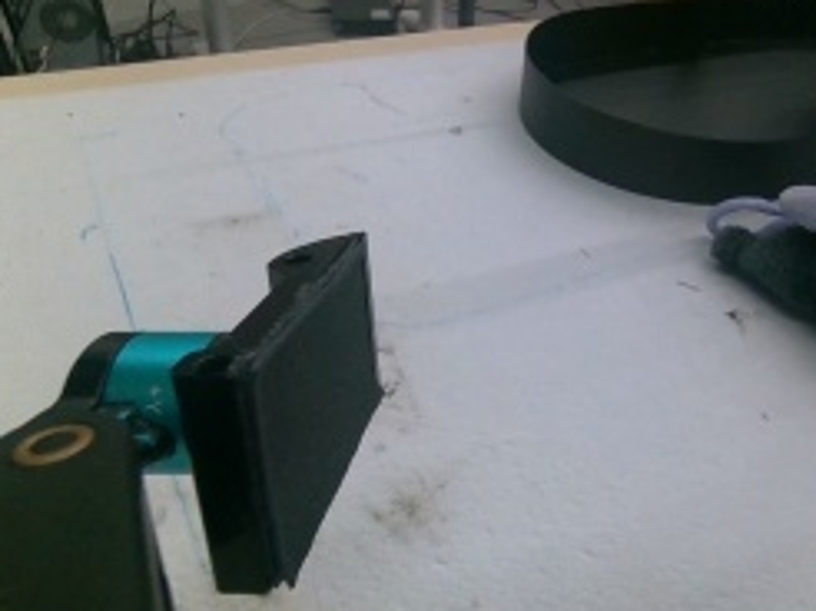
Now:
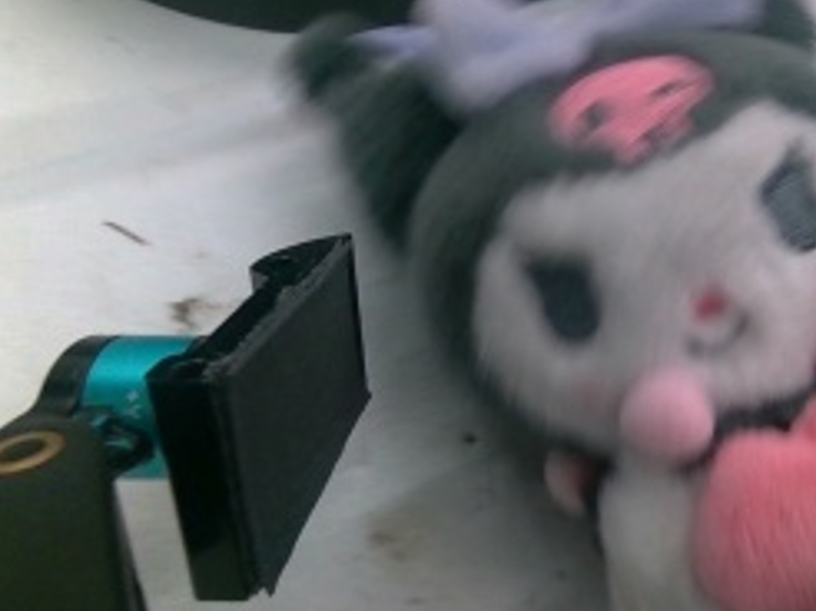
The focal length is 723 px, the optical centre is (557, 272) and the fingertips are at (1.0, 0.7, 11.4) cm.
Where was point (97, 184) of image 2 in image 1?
[662, 267]
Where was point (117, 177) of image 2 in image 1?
[668, 264]
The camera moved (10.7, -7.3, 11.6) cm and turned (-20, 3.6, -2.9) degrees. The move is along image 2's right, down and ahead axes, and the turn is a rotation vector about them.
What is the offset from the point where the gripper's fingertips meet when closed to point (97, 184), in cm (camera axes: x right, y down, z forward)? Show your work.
Match in image 1: (662, 267)
Lens distortion: small
Corrected for the turn = (662, 267) rotated by (20, -3.6, 2.9) degrees = (628, 9)
Disparity in x = 628 − 97 = 531 px
Pixels from centre = 628 − 557 = 71 px
Depth = (focal length × move right − pixels from centre × move ahead) / disparity = (723 × 10.7 − 71 × 11.6) / 531 = (7736.1 − 823.6) / 531 = 6912.5 / 531 = 13.0 cm
Right of the camera = (x − centre x) × depth / focal length = (97 − 557) × 13.0 / 723 = -8.3 cm
Down from the camera = (y − centre y) × depth / focal length = (184 − 272) × 13.0 / 723 = -1.6 cm
Offset = (right, down, depth) − fingertips = (-8.3, -1.6, 13.0) − (1.0, 0.7, 11.4) = (-9.3, -2.3, 1.6) cm
Would closing now pinch that exact spot? no
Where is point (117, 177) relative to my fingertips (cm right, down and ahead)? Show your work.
Match in image 1: (668, 264)
Lens distortion: small
Corrected for the turn = (668, 264) rotated by (20, -3.6, 2.9) degrees = (634, 6)
Disparity in x = 634 − 117 = 517 px
Pixels from centre = 634 − 557 = 77 px
Depth = (focal length × move right − pixels from centre × move ahead) / disparity = (723 × 10.7 − 77 × 11.6) / 517 = (7736.1 − 893.2) / 517 = 6842.9 / 517 = 13.2 cm
Right of the camera = (x − centre x) × depth / focal length = (117 − 557) × 13.2 / 723 = -8.0 cm
Down from the camera = (y − centre y) × depth / focal length = (177 − 272) × 13.2 / 723 = -1.7 cm
Offset = (right, down, depth) − fingertips = (-8.0, -1.7, 13.2) − (1.0, 0.7, 11.4) = (-9.0, -2.4, 1.8) cm
Would closing now pinch that exact spot? no
